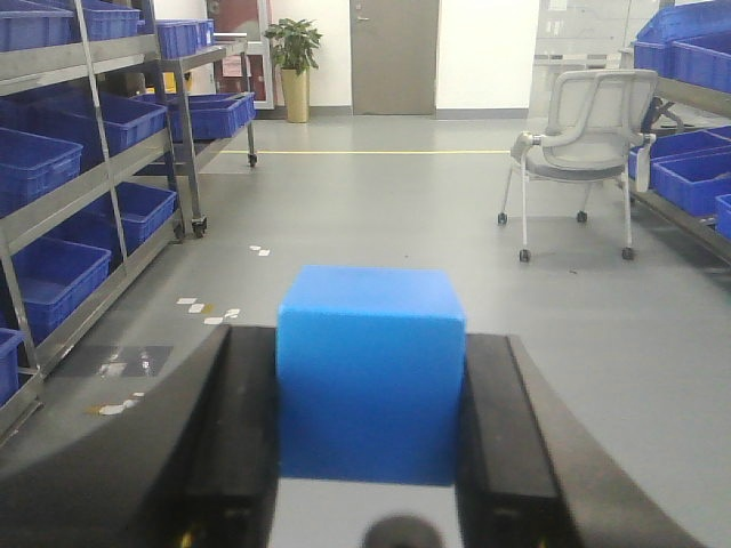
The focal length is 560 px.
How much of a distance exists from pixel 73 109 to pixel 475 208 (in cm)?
204.0

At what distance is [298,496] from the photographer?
1.375 meters

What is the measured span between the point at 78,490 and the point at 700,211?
276.3cm

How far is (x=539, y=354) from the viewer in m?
1.892

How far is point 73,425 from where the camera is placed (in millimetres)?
1624

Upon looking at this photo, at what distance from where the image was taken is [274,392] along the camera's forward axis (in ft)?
0.315

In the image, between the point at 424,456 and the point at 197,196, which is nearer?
the point at 424,456

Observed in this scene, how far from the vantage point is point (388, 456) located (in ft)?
0.333

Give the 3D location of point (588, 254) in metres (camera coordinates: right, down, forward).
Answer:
(1.043, 0.017, 2.605)

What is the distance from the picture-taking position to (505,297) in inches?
88.40

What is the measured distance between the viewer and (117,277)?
2.135 metres

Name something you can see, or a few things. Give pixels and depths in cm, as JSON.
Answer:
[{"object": "blue block", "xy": [371, 365], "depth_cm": 9.5}]

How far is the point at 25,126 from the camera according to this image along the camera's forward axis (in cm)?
213.3

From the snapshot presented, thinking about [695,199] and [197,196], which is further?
[197,196]

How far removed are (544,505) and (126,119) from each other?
2737 mm

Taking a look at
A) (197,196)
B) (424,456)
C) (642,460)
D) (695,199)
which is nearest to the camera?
(424,456)

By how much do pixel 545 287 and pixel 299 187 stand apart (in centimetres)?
179.0

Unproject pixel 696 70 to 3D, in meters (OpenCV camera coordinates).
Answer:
(1.401, -0.754, 2.396)
